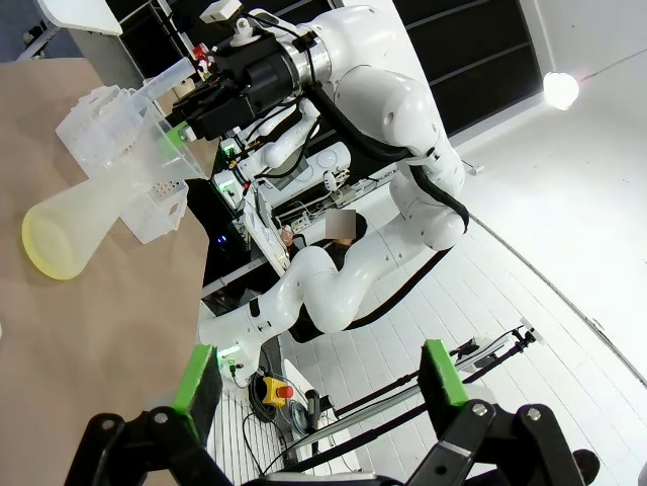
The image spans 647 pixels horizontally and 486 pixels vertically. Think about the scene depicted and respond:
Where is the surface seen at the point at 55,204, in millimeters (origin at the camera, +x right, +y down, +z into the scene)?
(-304, -51, 339)

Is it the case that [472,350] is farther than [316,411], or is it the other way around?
[472,350]

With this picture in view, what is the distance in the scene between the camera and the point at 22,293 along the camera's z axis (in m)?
0.292

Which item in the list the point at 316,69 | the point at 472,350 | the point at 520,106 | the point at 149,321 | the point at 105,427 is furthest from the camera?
the point at 520,106

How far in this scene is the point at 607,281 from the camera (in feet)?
6.514

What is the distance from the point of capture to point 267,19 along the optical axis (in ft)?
1.219

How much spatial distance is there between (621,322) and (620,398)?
20.60 inches

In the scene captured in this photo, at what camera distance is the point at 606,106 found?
3.180 m

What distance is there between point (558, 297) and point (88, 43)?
180.06 inches

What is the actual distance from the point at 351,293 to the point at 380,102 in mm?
507

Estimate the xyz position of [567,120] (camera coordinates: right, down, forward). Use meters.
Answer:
(2.949, -1.535, 3.516)

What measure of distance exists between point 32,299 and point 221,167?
1945mm

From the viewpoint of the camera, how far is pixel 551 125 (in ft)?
12.037

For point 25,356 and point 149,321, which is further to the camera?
point 149,321

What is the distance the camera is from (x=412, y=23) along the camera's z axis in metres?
3.650

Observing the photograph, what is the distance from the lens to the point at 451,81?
413.0 cm

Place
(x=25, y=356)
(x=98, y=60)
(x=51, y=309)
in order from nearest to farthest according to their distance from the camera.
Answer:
(x=25, y=356)
(x=51, y=309)
(x=98, y=60)

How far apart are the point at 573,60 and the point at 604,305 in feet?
10.874

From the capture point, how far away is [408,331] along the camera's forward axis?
9.167ft

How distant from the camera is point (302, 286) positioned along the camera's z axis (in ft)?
2.935

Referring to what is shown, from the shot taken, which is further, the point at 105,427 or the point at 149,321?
the point at 149,321

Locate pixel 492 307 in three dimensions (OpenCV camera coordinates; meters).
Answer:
(1.270, 0.431, 2.502)

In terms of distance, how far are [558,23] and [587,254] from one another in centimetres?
305.0
